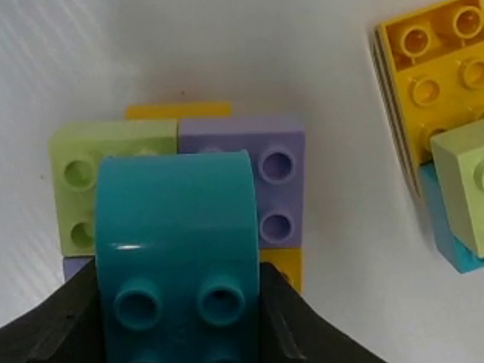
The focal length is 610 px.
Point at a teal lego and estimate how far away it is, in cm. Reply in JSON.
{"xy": [175, 217], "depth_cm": 11.7}
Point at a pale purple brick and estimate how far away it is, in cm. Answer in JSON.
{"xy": [272, 140], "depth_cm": 14.5}
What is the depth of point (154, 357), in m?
0.121
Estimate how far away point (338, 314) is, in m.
0.233
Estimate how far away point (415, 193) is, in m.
0.217
